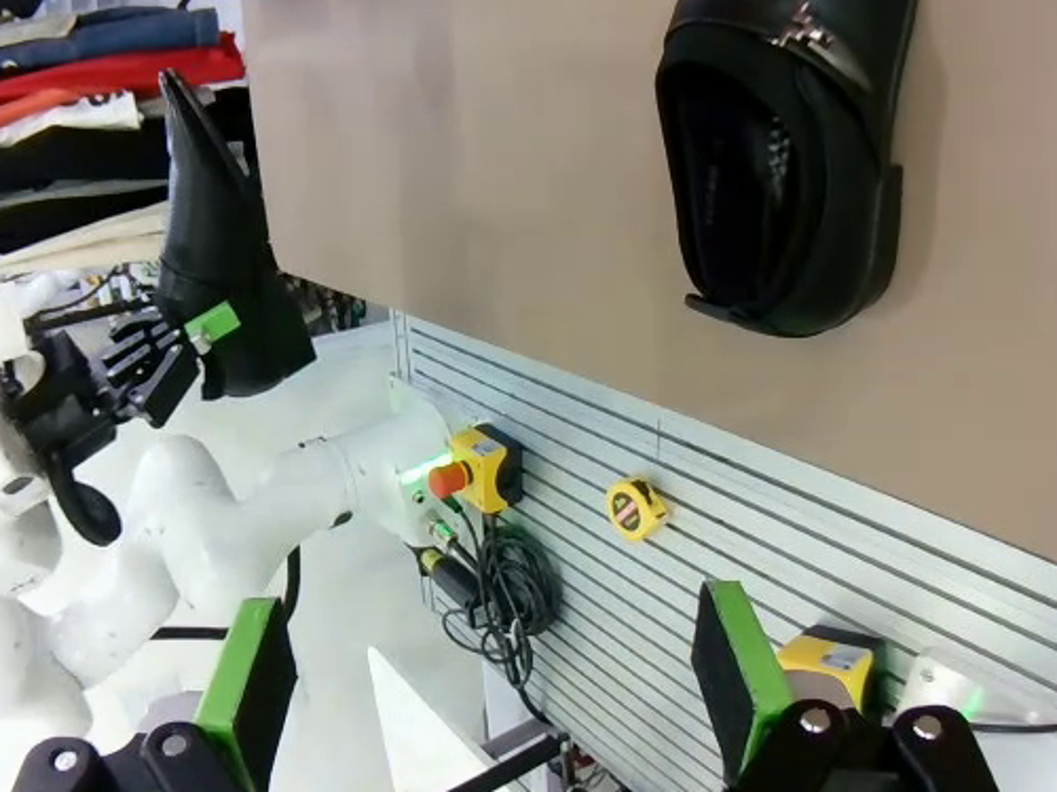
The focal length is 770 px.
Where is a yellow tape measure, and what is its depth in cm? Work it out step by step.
Position in the image: (637, 510)
Endpoints: (614, 484), (652, 529)
Apparent size = √((652 - 614)² + (529 - 484)²) = 59 px
Real size ≈ 5.7 cm
Depth = focal length · real size / apparent size = 770 · 5.7 / 59 = 74.4 cm
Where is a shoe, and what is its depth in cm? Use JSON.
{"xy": [779, 81], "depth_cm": 25.2}
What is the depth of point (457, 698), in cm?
183.1
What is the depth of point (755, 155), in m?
0.269
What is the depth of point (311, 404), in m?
2.104
